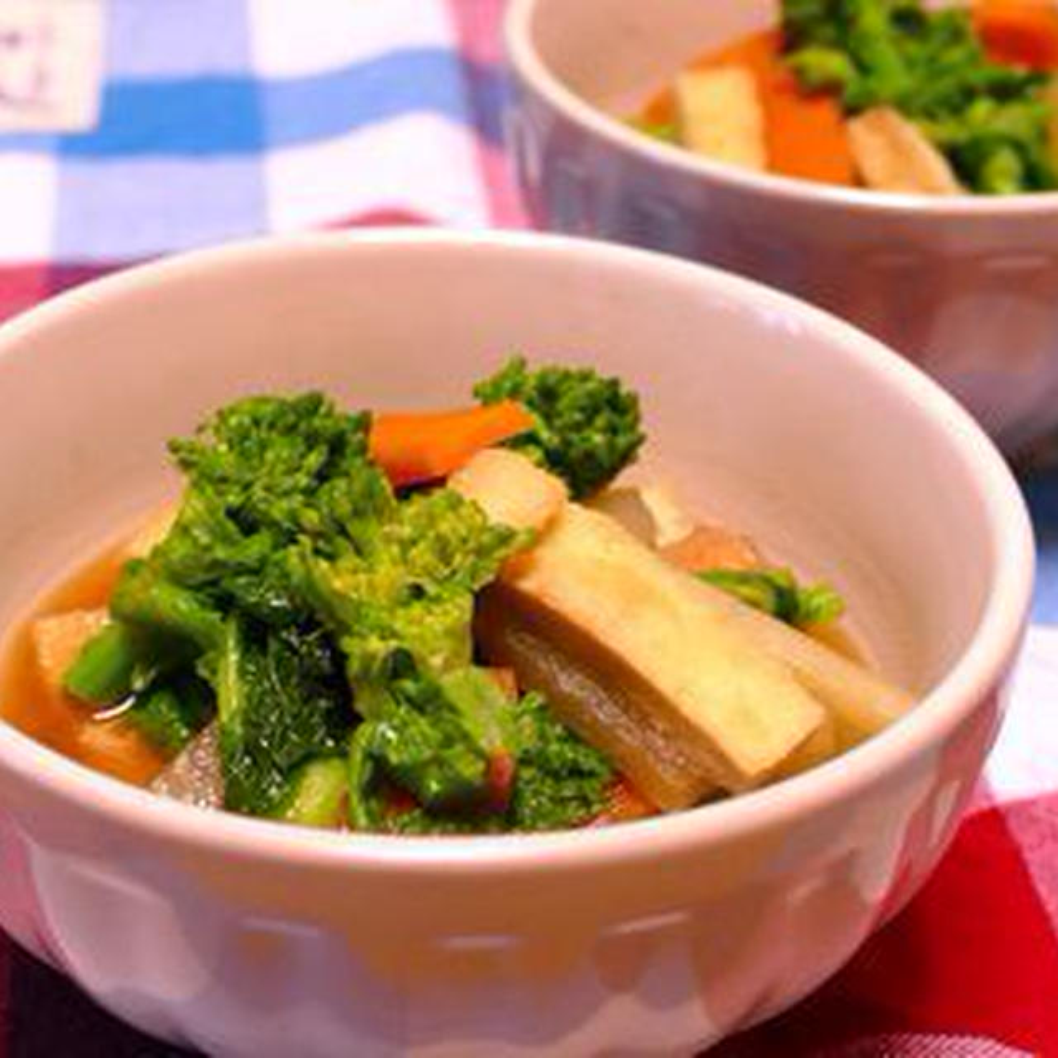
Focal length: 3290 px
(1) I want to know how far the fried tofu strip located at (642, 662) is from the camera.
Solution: Approximately 37.4 centimeters
